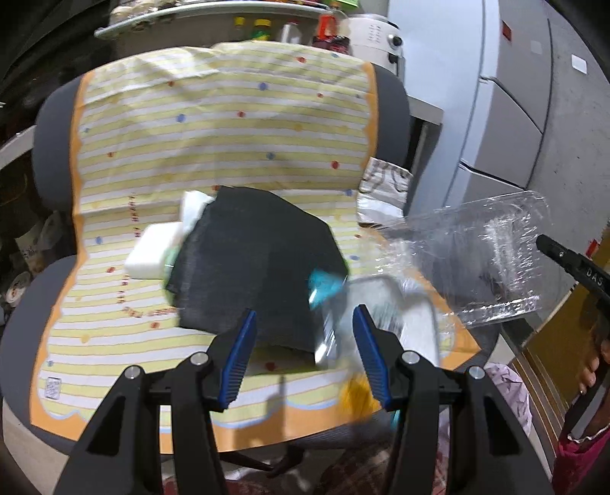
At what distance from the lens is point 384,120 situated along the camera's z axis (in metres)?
0.40

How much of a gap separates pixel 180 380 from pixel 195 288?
0.325 ft

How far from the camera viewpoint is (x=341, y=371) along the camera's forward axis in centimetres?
21.0

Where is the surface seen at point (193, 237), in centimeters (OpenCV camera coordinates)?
(-10.5, -1.9, 20.4)

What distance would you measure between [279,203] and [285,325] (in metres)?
0.18

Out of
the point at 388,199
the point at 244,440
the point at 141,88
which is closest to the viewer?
the point at 244,440

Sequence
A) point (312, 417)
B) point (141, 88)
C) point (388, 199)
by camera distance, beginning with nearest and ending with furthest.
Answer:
point (312, 417), point (141, 88), point (388, 199)

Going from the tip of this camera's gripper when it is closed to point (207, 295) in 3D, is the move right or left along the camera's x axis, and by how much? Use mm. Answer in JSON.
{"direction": "left", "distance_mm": 68}

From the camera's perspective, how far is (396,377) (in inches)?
2.70

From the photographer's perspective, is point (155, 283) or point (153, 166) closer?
point (155, 283)

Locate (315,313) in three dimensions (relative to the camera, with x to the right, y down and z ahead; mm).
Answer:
(9, 47, 190)

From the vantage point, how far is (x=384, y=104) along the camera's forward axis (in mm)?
386

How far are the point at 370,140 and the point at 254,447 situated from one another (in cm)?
49.7

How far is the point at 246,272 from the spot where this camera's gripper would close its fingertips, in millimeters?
71

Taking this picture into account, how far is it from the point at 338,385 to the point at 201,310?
14.3cm

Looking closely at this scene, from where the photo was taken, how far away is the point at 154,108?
0.858ft

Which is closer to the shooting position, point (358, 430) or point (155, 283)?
point (358, 430)

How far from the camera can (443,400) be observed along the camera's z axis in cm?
6.0

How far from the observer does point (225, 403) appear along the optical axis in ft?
0.20

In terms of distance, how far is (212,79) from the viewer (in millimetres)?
268

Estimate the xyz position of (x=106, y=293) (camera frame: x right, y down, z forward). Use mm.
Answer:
(-286, 52, 247)

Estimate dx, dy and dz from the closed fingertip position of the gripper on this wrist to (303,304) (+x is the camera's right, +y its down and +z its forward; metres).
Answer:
(-0.001, 0.004, 0.059)

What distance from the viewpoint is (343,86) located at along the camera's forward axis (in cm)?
34.8

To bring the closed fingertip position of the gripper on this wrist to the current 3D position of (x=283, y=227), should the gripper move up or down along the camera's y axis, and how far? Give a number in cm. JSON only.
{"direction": "up", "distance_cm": 6.6}

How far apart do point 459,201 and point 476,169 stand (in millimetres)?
108

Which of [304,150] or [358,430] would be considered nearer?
[358,430]

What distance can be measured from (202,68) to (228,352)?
1.322 ft
